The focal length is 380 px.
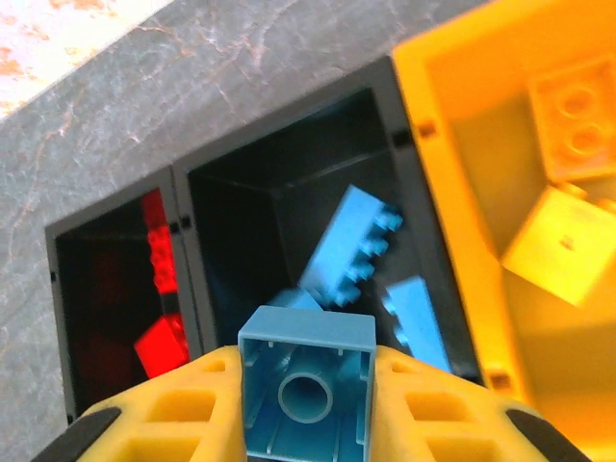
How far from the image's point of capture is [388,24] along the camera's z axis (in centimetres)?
22.6

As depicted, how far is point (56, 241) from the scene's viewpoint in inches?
9.51

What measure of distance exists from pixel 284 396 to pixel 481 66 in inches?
5.57

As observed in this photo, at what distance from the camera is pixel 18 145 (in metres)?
0.420

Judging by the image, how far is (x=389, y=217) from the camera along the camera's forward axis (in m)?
0.191

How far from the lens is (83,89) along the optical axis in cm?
36.7

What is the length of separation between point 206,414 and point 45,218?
0.412 metres

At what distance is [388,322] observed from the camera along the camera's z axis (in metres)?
0.214

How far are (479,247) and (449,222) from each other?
1.3cm

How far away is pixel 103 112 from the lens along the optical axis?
1.152 ft

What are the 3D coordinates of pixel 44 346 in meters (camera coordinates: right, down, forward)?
(-0.273, 0.122, 0.381)

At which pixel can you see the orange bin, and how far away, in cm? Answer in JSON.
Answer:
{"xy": [423, 95], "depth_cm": 13.6}

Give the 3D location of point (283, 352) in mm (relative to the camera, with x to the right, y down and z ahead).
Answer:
(-7, 29, 88)

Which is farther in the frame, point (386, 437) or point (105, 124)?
point (105, 124)

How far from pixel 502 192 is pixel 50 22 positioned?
16.10 inches

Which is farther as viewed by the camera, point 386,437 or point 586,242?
point 586,242

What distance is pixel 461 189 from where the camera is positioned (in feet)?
0.422

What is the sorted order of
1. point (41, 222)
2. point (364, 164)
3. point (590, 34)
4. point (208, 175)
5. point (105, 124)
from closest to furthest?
point (590, 34)
point (208, 175)
point (364, 164)
point (105, 124)
point (41, 222)

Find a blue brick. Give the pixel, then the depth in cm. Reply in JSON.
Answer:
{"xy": [306, 390], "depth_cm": 8.7}
